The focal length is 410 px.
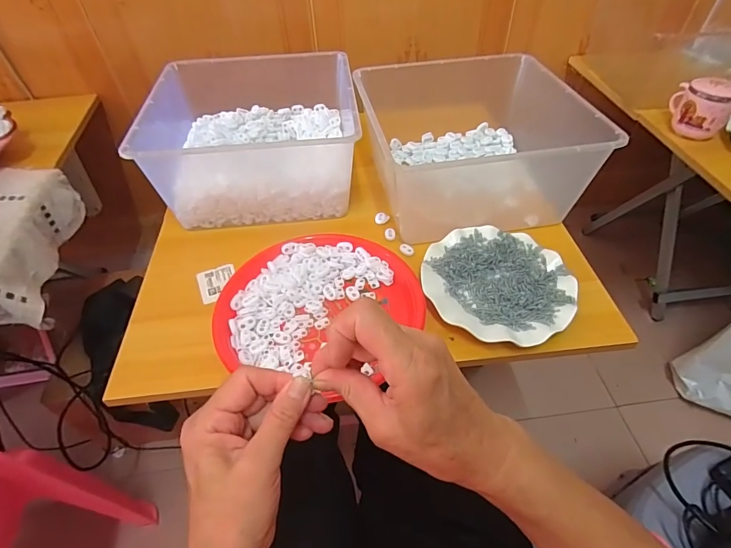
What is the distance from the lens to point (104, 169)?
103.8cm

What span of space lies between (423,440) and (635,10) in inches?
43.78

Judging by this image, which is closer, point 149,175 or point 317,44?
point 149,175

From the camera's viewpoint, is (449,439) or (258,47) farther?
(258,47)

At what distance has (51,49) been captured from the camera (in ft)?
2.680

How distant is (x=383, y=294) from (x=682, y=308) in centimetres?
92.1

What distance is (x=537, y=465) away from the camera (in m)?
0.247

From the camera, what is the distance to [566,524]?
0.787ft

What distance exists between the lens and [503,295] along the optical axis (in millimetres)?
504

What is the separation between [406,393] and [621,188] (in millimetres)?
1133

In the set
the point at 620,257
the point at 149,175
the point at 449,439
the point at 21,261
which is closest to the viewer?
the point at 449,439

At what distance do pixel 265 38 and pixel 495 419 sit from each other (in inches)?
35.32

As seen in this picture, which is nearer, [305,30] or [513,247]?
[513,247]

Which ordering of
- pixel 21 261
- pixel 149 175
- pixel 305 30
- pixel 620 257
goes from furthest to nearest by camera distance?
pixel 620 257
pixel 305 30
pixel 21 261
pixel 149 175

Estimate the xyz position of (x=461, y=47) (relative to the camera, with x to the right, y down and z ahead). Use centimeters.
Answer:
(21.2, -49.9, 91.3)

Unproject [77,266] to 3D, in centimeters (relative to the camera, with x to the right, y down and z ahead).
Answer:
(-72.9, -1.9, 105.2)

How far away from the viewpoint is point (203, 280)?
54.8cm

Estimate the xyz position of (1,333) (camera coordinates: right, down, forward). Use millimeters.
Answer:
(-814, 133, 931)

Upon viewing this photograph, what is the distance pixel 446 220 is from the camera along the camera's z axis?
0.615 metres

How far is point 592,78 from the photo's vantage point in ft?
2.994

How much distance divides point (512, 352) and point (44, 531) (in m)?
0.906

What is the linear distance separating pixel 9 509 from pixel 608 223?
1.391m

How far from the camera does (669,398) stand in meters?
0.940
